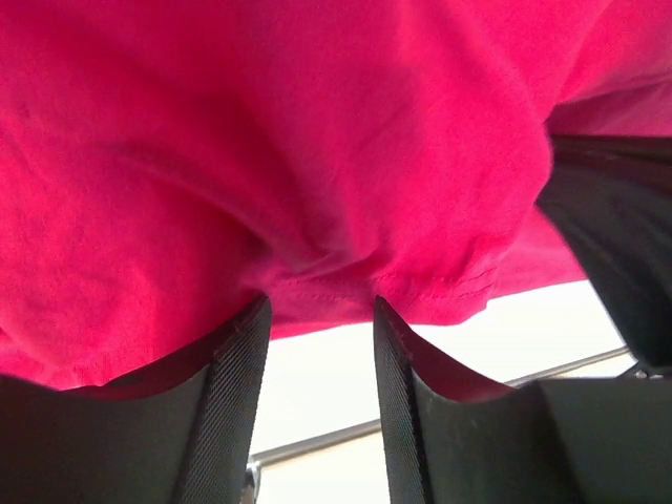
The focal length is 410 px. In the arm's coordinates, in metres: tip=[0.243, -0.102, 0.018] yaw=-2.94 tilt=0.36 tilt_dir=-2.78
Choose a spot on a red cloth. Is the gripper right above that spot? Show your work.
Red cloth: pixel (322, 154)
Spot straight below the gripper: (319, 301)
Gap right in the picture ≈ 0.003 m
Gap up in the picture ≈ 0.062 m
Picture right, in the arm's axes = (cos(yaw), sin(yaw)) = (cos(-2.94), sin(-2.94)) = (-0.980, -0.200)
Picture up, in the arm's axes = (-sin(yaw), cos(yaw)) = (0.200, -0.980)
Move = gap right × picture right + gap up × picture up = 0.003 × (-0.980, -0.200) + 0.062 × (0.200, -0.980) = (0.009, -0.061) m
Target = tip + move = (0.243, -0.102) + (0.009, -0.061) = (0.252, -0.163) m
Length of the move = √(0.009² + (-0.061)²) = 0.062 m
Lined up (within 0.02 m)? 0.062 ≥ 0.02, so no
